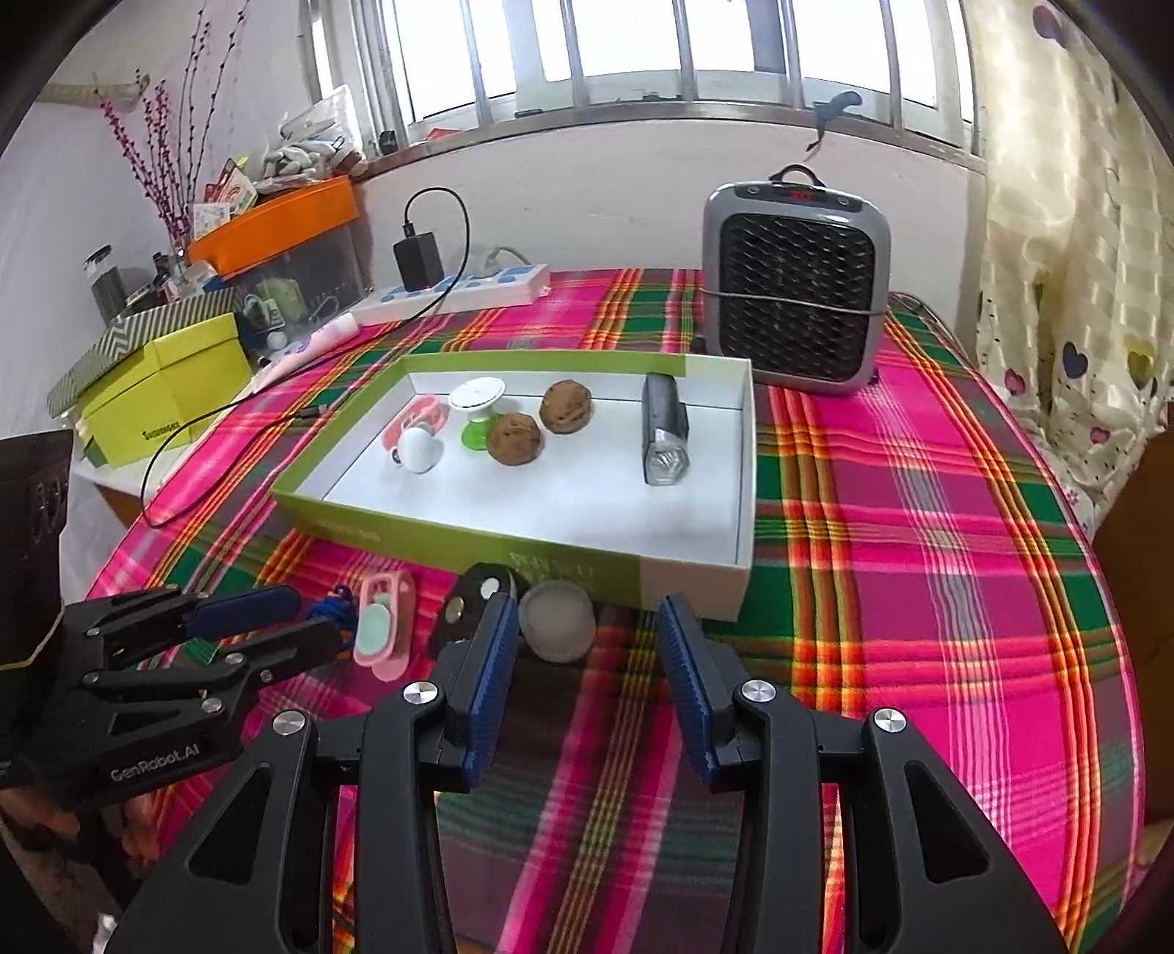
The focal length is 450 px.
Question: Poking the black flashlight so it drifts away from the pink clip: left or right side, as the camera sees it?
[A] right [B] left
Answer: B

Question: With the photo rotated by two full turns, is the pink clip to the right or left of the black flashlight?
[A] right [B] left
Answer: B

Question: If the camera pans steadily, which direction, right or left, makes the grey fan heater drop out of view soonest?
[A] right [B] left
Answer: B

Question: Suppose you stand behind the camera facing the same way. Which shoulder, left or right, is the grey fan heater closer to?
[A] left [B] right
Answer: B

Question: If each object's y is its pixel distance from the top edge of the image, which is nearer zero, the pink clip or the grey fan heater?
[A] the grey fan heater [B] the pink clip
Answer: A

